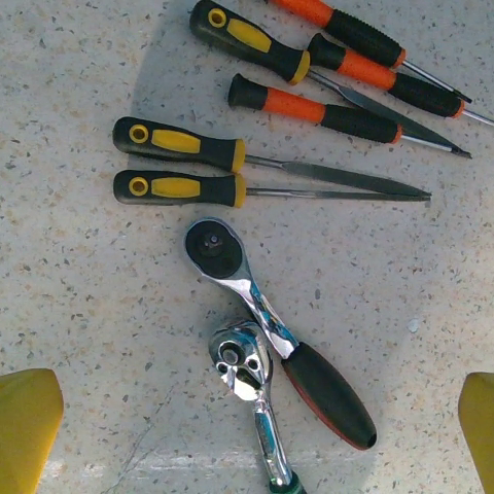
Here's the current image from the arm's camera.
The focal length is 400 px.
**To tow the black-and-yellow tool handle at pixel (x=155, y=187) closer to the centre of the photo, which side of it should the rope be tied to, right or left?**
Right.

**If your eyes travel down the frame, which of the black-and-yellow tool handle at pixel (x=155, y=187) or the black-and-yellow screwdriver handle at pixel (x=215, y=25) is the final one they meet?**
The black-and-yellow tool handle.

